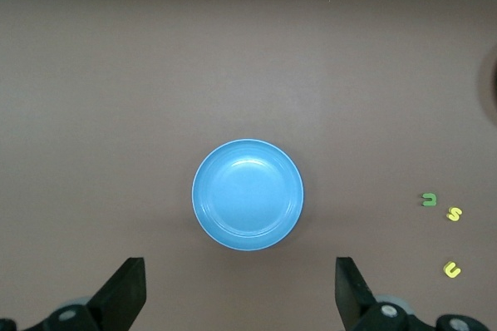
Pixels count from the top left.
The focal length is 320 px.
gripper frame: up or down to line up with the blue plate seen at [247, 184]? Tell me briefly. You'd move down.
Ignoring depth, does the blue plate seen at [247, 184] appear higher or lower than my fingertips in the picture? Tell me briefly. In the picture, the blue plate seen at [247, 184] appears higher than the fingertips.
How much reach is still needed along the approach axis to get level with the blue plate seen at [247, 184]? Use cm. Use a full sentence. The remaining forward travel before the fingers are even with the blue plate is 42.0cm.
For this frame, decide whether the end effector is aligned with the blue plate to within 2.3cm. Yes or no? no
